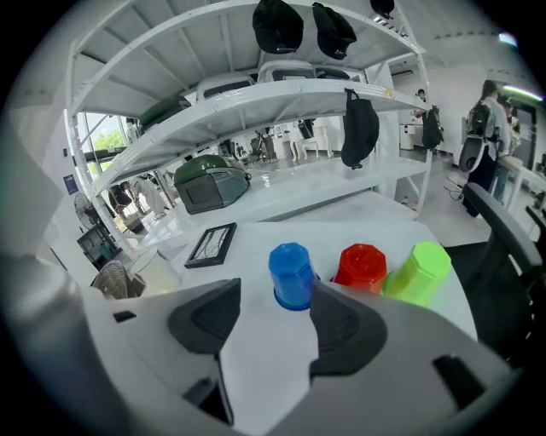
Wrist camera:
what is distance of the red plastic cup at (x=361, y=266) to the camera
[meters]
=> Estimated at 0.104 m.
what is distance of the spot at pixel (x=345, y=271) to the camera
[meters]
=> Estimated at 0.108 m.
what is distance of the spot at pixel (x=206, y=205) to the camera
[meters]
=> Estimated at 0.555 m.
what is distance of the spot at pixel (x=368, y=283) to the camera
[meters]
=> Estimated at 0.092 m.
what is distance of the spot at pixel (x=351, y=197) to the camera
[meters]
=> Estimated at 1.222 m.
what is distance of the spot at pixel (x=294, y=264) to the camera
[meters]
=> Estimated at 0.128 m.
